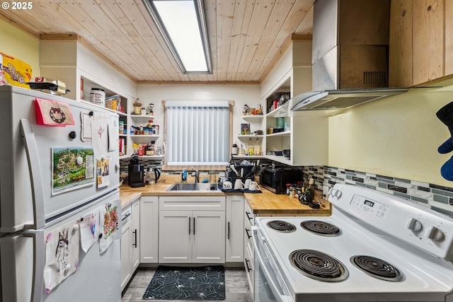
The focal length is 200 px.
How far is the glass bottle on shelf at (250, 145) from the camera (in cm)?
297.1
